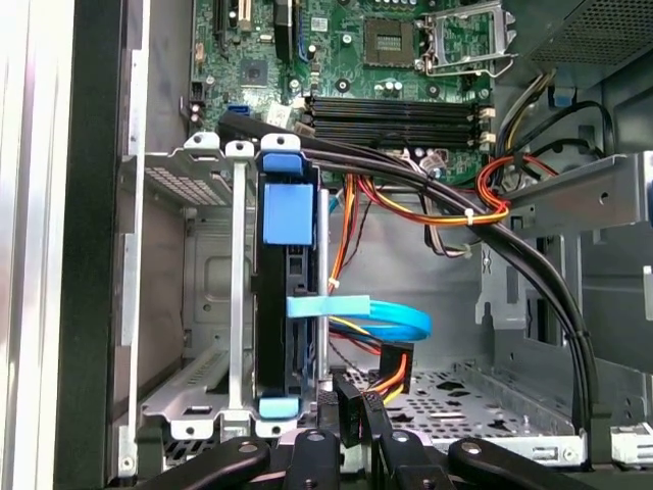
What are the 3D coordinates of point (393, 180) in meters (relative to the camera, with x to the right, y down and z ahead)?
(0.044, -0.046, 0.266)

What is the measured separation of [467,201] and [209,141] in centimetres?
16.3

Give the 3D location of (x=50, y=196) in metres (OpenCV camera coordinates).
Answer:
(-0.222, -0.043, 0.320)

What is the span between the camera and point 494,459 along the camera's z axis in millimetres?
97

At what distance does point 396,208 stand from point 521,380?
0.524ft

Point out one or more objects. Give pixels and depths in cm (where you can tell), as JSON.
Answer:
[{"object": "light-blue data cable", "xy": [378, 315]}, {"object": "disk", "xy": [285, 306], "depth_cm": 17.9}]

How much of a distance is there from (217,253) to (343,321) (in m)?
0.147

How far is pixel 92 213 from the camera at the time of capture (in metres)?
0.154

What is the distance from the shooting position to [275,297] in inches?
7.05

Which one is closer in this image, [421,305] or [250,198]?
[250,198]

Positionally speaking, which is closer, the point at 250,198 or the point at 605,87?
the point at 250,198

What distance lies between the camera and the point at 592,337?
0.281 metres

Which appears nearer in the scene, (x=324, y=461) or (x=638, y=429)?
(x=324, y=461)

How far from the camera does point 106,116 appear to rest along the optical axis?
156mm

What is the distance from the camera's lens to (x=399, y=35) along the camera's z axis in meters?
0.332

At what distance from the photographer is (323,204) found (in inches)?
7.38

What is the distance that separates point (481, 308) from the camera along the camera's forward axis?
283 millimetres

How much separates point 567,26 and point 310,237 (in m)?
0.237
